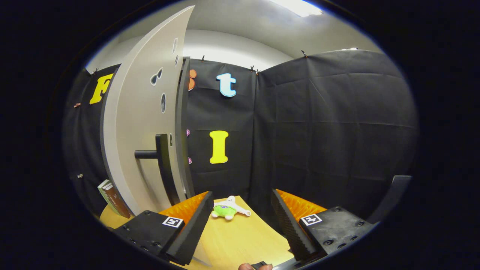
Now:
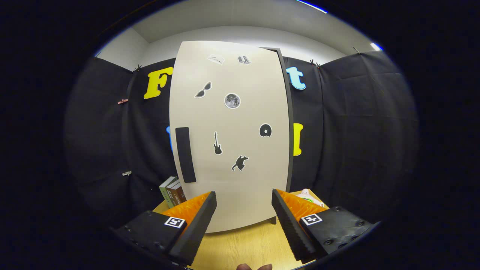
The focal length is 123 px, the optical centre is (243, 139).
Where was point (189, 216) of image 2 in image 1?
on the gripper
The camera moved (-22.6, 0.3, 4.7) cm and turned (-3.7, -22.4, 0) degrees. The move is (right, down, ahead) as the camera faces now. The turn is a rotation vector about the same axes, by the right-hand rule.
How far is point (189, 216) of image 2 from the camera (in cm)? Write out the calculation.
In image 1: it moves with the camera, so can't triangulate
Depth ≈ 8.3 cm
